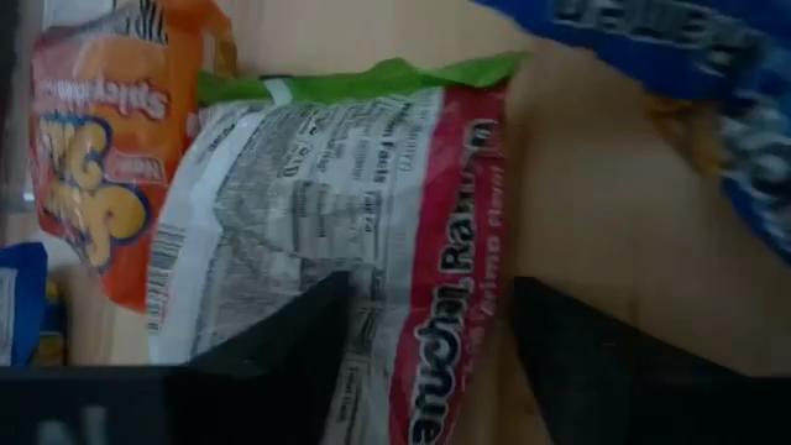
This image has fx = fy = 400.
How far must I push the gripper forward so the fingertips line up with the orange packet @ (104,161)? 3.3 cm.
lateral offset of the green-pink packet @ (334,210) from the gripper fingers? Left by 2.6 cm.
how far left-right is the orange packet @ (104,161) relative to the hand Left by 10.7 cm.
